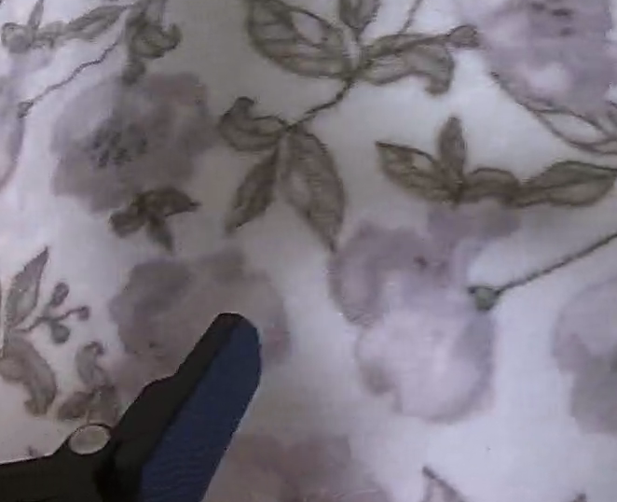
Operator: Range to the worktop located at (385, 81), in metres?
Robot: The depth is 0.193m.
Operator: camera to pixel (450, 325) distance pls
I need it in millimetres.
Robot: Approximately 171mm.
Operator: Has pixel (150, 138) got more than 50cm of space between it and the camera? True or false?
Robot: false
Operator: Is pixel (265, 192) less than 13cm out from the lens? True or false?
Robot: false
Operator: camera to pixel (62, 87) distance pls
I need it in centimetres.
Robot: Somewhere near 22.9cm.
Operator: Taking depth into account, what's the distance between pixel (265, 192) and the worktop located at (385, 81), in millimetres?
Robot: The distance is about 57mm.
